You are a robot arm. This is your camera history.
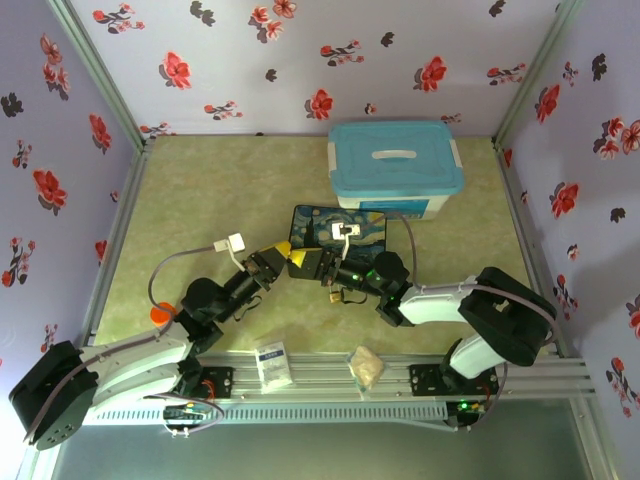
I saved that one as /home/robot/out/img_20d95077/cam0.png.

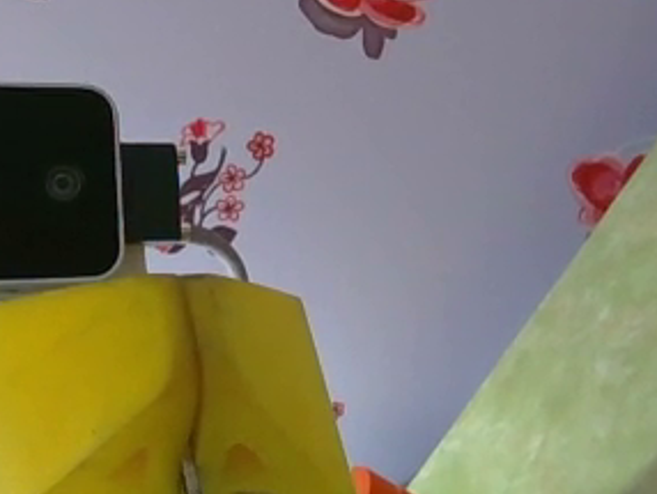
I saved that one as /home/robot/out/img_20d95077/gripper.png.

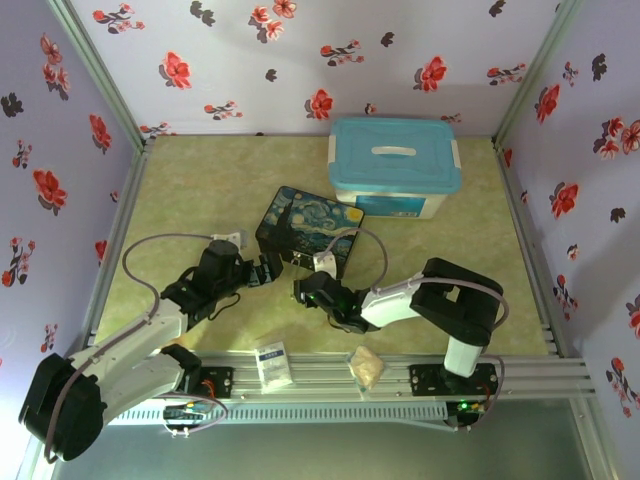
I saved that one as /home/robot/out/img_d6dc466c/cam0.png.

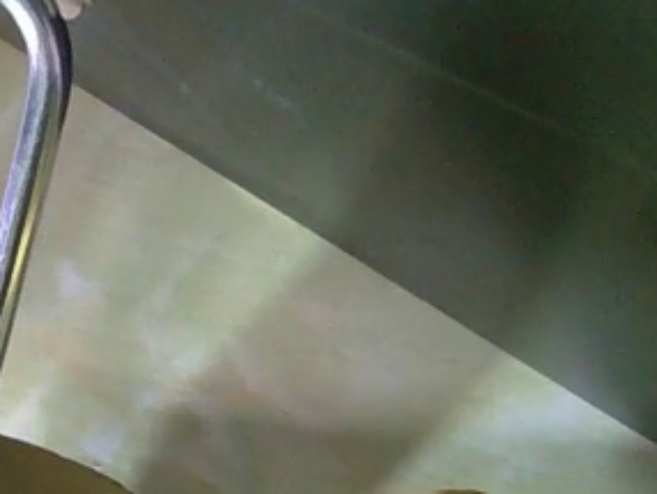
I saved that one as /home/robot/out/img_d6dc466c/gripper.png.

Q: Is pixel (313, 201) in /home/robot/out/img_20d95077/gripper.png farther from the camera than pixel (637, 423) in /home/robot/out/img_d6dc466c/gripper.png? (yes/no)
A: yes
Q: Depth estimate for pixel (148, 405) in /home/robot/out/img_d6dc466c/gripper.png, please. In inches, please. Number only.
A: 4.7
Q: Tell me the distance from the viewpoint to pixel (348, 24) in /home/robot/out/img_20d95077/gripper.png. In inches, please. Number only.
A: 25.6
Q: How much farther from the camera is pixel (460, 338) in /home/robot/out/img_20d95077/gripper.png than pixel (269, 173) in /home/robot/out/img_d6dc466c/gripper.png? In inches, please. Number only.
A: 23.1
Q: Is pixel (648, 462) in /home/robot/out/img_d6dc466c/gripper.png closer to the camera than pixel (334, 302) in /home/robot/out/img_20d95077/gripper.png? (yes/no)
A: yes
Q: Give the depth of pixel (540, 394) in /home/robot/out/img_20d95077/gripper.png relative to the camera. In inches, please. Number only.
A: 21.8
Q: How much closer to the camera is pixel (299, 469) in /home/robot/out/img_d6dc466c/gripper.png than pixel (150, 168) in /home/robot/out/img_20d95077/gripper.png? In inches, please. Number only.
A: 3.1
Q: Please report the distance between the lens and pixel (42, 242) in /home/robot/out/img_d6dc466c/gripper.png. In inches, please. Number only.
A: 5.2
